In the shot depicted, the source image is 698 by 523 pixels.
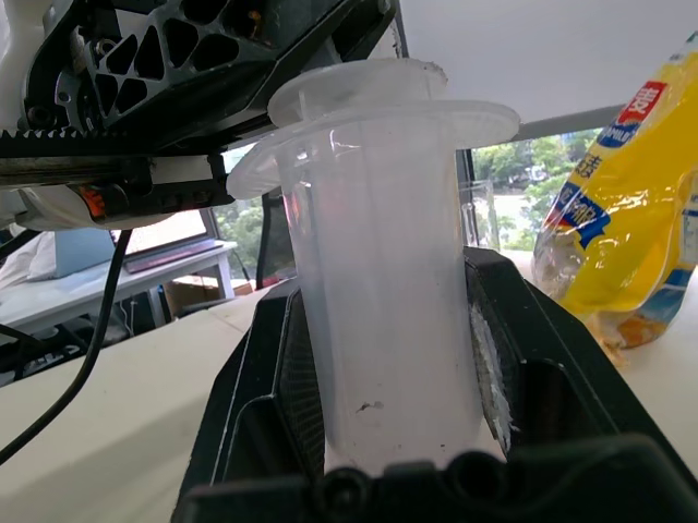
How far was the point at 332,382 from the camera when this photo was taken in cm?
8.2

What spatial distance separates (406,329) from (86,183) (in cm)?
8.7

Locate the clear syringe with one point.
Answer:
(382, 283)

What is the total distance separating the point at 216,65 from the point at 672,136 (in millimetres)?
271

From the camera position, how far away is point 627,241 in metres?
0.25

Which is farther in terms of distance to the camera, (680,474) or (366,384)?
(366,384)

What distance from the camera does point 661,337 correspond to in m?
0.28

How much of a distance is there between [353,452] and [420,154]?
2.26 inches

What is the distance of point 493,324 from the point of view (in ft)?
0.22

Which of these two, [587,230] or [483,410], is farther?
[587,230]

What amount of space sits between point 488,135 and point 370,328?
0.153 feet

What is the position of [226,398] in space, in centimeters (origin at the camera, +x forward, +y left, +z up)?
(6.3, 1.7, -2.0)

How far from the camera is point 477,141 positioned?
0.09 meters

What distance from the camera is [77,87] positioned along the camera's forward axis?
0.342ft

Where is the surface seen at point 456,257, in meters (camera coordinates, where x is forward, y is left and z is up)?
(0.080, -0.021, 0.001)

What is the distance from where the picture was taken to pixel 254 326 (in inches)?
2.94

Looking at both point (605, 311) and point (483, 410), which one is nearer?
point (483, 410)

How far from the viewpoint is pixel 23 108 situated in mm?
111
